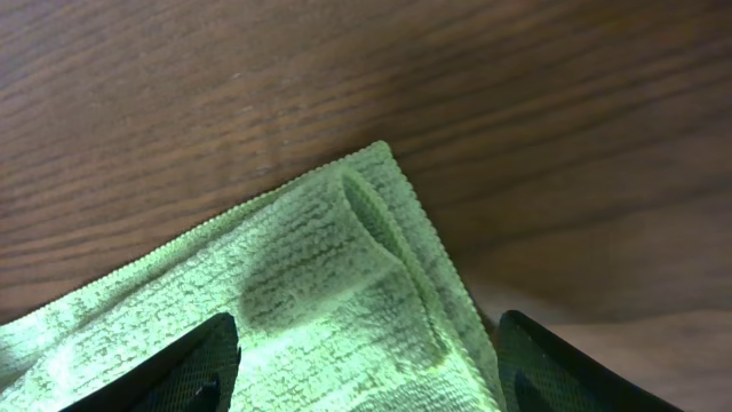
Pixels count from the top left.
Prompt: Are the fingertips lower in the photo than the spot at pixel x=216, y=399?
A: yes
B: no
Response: B

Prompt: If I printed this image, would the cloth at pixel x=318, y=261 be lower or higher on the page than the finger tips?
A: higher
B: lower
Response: A

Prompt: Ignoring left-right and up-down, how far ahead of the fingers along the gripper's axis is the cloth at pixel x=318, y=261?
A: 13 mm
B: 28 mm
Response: B

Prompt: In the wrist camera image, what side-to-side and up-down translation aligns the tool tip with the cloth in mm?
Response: left: 14 mm, up: 6 mm

